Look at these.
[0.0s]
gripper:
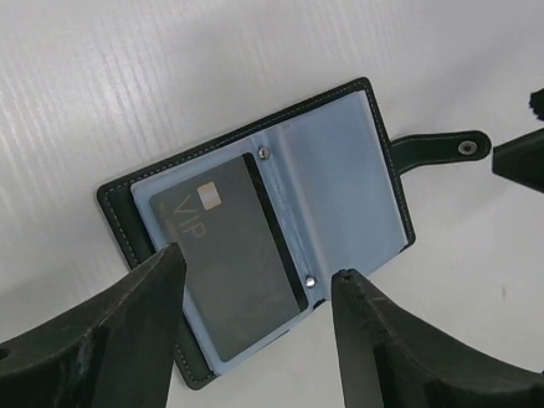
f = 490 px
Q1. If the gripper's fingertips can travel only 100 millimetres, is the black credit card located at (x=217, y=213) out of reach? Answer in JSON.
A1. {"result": false}

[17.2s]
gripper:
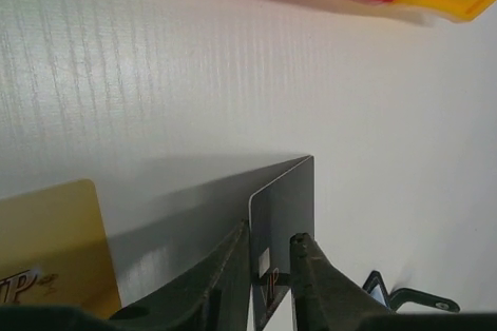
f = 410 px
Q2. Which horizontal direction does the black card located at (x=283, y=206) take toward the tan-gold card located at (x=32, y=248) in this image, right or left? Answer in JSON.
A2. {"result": "left"}

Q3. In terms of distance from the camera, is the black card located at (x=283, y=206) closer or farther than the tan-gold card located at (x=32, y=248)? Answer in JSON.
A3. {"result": "farther"}

